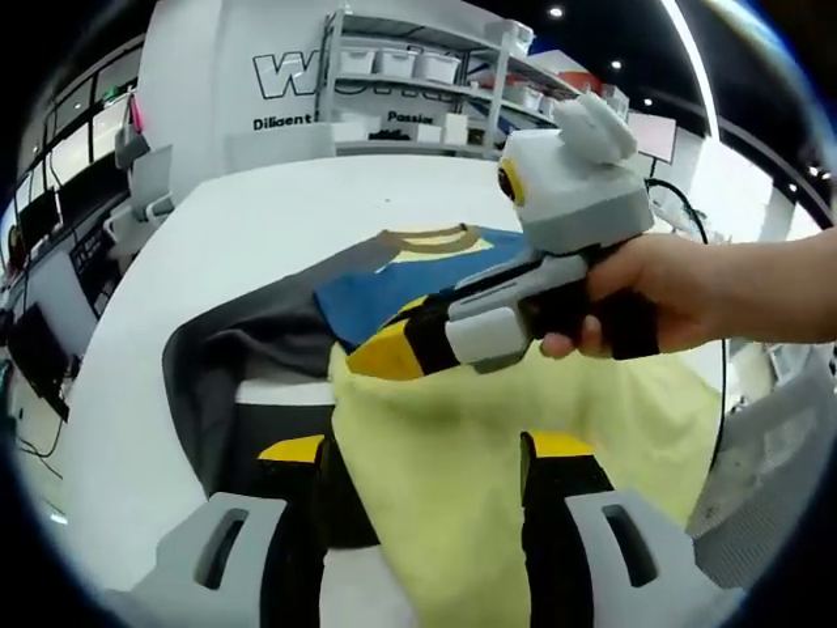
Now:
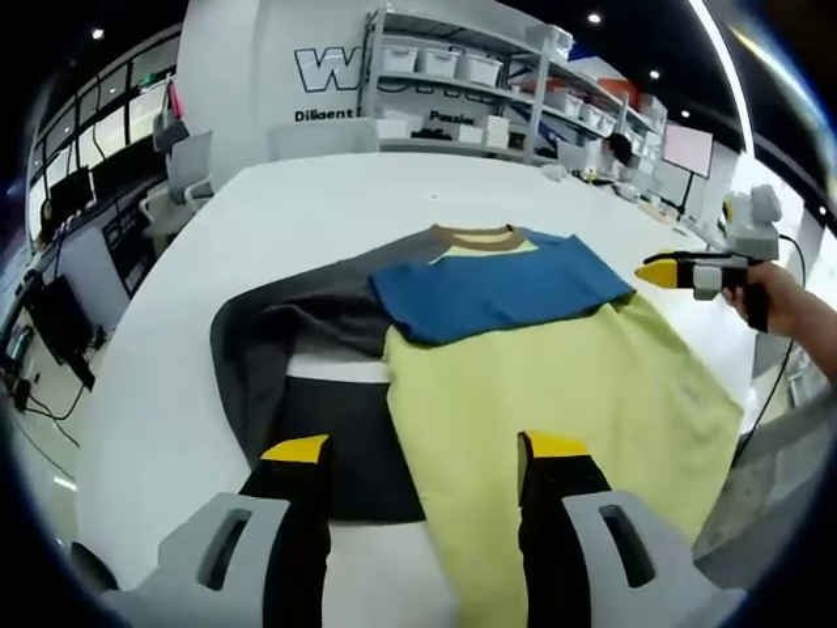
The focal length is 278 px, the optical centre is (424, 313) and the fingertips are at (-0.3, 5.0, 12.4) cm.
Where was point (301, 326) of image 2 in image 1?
[246, 351]
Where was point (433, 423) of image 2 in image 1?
[380, 443]
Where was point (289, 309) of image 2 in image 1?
[233, 335]
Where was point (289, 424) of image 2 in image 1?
[241, 452]
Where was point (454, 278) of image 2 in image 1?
[400, 285]
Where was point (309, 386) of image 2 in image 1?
[258, 412]
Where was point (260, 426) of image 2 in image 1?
[213, 456]
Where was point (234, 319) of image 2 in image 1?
[184, 348]
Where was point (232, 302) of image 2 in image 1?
[181, 330]
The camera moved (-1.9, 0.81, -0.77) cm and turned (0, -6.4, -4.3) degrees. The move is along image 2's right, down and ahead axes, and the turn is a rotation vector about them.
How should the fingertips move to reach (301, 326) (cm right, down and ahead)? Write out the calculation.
Match in image 1: (246, 351)
Lens distortion: too large to triangulate
Estimated depth ~ 18.8 cm
Right of the camera ~ -8.9 cm
Down from the camera ~ 1.0 cm
From the fingertips = (right, down, depth) - fingertips = (-8.9, 1.0, 18.8) - (-0.3, 5.0, 12.4) = (-8.6, -4.0, 6.4) cm
Would the fingertips close on that exact spot? no
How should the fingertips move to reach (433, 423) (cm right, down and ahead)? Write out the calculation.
Match in image 1: (380, 443)
Lens distortion: too large to triangulate
Estimated depth ~ 15.2 cm
Right of the camera ~ 0.5 cm
Down from the camera ~ 6.4 cm
From the fingertips = (right, down, depth) - fingertips = (0.5, 6.4, 15.2) - (-0.3, 5.0, 12.4) = (0.8, 1.4, 2.8) cm
Would the fingertips close on that exact spot? no
